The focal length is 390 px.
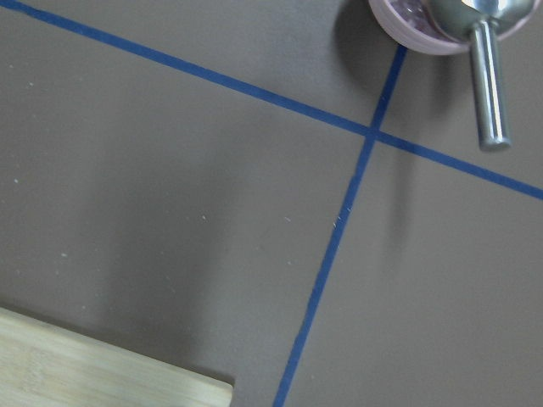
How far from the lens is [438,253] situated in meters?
0.379

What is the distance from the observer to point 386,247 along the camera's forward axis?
0.376 metres

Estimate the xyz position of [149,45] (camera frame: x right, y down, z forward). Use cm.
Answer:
(-11.5, -14.7, 36.7)

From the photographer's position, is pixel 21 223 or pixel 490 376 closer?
pixel 21 223

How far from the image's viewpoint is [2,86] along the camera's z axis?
1.175 feet

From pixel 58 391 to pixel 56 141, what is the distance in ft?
0.730

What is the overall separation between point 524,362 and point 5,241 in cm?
50.5

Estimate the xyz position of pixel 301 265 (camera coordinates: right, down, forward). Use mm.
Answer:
(27, 60, 371)

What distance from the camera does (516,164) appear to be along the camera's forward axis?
38.7 centimetres

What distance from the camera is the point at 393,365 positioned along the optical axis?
0.374m

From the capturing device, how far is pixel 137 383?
0.345m

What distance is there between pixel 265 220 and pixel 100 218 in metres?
0.151

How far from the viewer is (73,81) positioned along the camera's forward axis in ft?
1.187

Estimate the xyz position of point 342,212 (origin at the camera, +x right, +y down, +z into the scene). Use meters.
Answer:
(0.067, 0.010, 0.375)

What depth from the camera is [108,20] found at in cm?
36.5

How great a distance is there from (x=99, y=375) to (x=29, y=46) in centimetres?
30.5

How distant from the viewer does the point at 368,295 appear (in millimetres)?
374

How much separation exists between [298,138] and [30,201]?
0.254 metres

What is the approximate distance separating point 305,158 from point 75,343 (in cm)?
26.4
